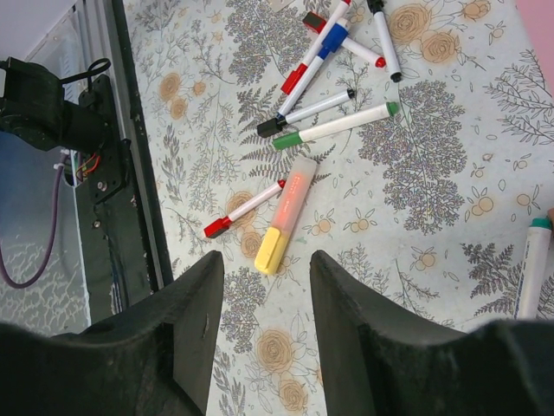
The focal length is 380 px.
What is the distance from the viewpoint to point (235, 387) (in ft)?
1.210

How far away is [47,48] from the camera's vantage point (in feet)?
2.288

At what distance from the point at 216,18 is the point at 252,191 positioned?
24.0 centimetres

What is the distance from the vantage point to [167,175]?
470 millimetres

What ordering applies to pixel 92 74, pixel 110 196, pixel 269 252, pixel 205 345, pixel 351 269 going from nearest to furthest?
pixel 205 345 → pixel 351 269 → pixel 269 252 → pixel 110 196 → pixel 92 74

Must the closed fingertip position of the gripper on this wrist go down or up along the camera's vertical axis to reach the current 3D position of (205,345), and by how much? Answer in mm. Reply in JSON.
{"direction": "down", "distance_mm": 19}

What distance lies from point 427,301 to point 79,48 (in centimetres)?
66.9

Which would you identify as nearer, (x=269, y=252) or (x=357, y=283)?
(x=357, y=283)

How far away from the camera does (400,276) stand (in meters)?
0.309

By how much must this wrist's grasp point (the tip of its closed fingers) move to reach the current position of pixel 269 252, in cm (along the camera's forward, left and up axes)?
(20.6, 0.3, -2.2)

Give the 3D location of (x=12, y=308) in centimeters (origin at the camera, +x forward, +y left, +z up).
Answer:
(60.4, 44.0, -16.6)

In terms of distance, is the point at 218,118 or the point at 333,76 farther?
the point at 218,118

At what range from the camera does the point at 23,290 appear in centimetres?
59.4

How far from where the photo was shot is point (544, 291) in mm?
260

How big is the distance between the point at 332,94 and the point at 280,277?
186mm

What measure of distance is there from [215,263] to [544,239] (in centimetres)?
24.4

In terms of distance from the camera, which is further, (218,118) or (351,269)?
(218,118)

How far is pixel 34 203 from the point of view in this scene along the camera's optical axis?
0.624m

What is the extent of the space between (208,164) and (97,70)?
276 mm

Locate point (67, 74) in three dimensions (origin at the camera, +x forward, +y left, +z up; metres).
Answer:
(0.640, 0.366, 0.233)

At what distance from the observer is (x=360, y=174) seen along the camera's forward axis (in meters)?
0.342

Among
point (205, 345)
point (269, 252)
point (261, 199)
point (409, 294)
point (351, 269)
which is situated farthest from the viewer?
point (261, 199)

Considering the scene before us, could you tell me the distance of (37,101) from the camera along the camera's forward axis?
438mm

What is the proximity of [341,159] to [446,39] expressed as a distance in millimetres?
133

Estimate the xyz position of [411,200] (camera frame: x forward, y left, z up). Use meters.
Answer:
(0.315, -0.112, 0.006)

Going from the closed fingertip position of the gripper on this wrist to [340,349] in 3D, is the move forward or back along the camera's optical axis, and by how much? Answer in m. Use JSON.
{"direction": "back", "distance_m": 0.064}

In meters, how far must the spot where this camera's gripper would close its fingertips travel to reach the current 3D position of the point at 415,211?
0.202
